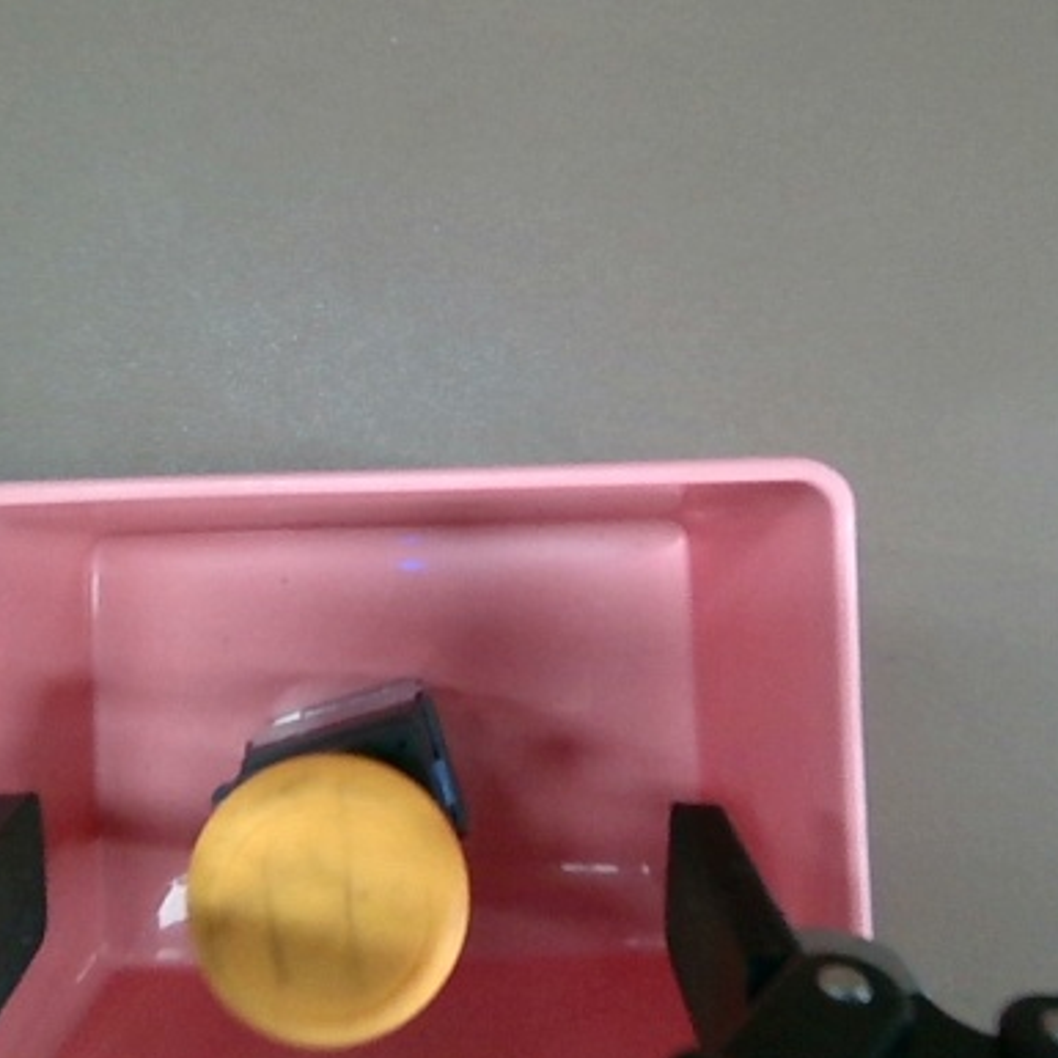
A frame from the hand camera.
1 in of clearance, enough for the yellow button? (yes/no) Answer: No
depth of the yellow button
(in inches) Round it. Tell me briefly. Answer: About 6 in from the camera.
